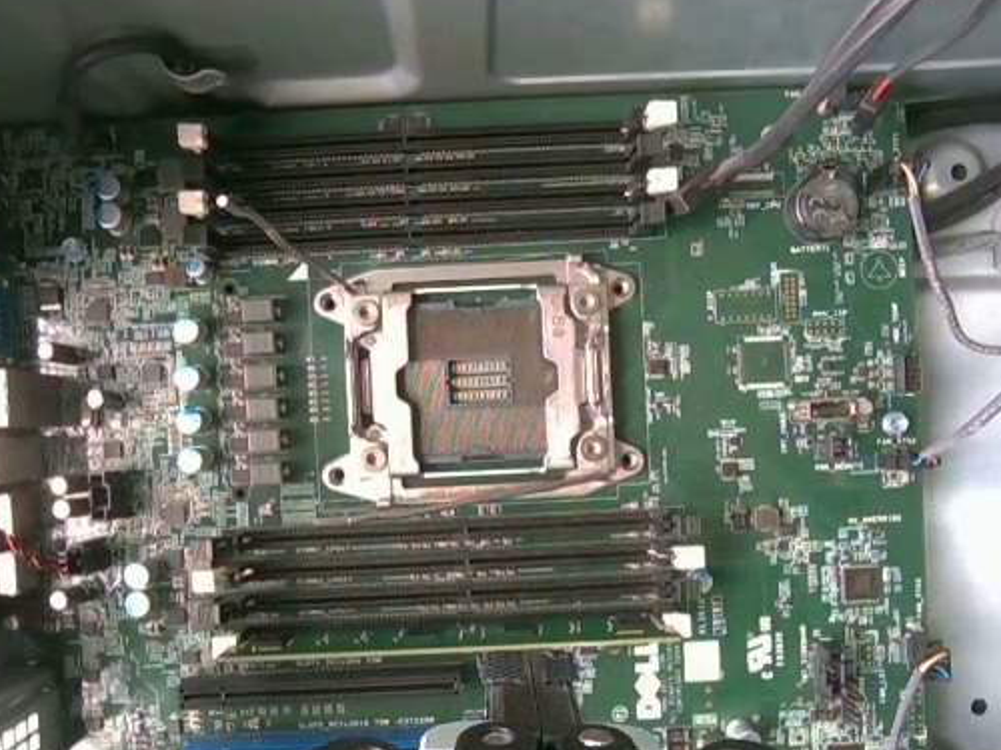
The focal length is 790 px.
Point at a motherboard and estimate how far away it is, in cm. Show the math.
Position in the image: (429, 407)
Endpoints: (9, 487), (918, 423)
Size in pixels = sqrt((918 - 9)^2 + (487 - 423)^2) = 911 px
Physical size: about 29.2 cm
Depth = focal length * physical size / size in pixels = 790 * 29.2 / 911 = 25.3 cm
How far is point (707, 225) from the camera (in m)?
0.256
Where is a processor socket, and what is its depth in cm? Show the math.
Position in the image: (477, 363)
Endpoints: (348, 389), (610, 374)
Size in pixels = sqrt((610 - 348)^2 + (389 - 374)^2) = 262 px
Physical size: about 8.3 cm
Depth = focal length * physical size / size in pixels = 790 * 8.3 / 262 = 25.0 cm
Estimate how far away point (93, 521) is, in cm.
25.4
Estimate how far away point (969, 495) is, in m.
0.273
